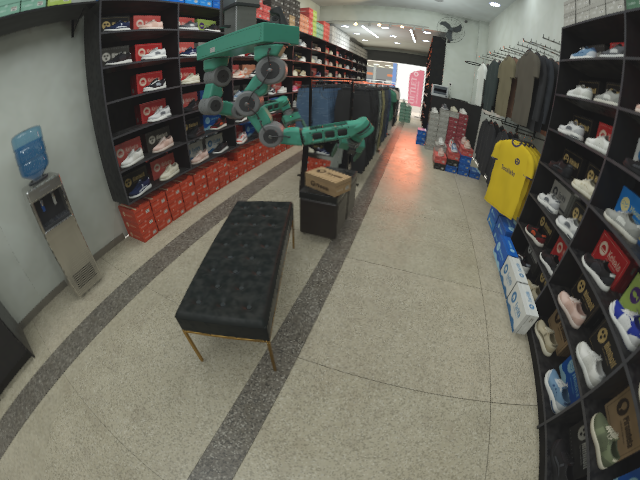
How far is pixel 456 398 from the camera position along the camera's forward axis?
109.7cm

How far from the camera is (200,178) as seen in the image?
2.703 m

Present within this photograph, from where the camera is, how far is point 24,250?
43.91 inches

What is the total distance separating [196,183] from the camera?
2.662 meters

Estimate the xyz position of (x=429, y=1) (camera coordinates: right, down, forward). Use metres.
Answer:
(2.153, -4.689, 3.306)

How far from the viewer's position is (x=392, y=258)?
6.818ft

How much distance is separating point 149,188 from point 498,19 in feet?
20.664

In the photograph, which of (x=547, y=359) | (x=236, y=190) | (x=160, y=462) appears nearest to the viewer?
(x=160, y=462)

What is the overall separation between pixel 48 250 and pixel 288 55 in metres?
4.417

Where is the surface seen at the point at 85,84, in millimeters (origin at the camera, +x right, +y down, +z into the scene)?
(-1971, -1307, 1285)

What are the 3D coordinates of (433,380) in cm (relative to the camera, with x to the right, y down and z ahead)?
(62.3, 77.1, 120.4)

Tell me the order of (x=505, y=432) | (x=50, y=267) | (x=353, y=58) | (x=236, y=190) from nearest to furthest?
(x=505, y=432)
(x=50, y=267)
(x=236, y=190)
(x=353, y=58)

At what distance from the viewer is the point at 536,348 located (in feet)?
3.887

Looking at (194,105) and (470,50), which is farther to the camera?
(470,50)

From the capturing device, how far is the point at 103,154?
1.653m

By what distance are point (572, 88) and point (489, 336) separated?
206.0 cm

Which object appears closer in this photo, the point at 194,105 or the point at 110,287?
the point at 110,287

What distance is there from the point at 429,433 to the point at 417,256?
4.698 feet

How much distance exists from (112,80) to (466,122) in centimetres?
584.5

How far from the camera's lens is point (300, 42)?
4.143 metres

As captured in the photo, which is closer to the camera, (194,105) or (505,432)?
(505,432)

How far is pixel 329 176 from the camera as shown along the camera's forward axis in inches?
80.15

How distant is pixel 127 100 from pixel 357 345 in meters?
2.827
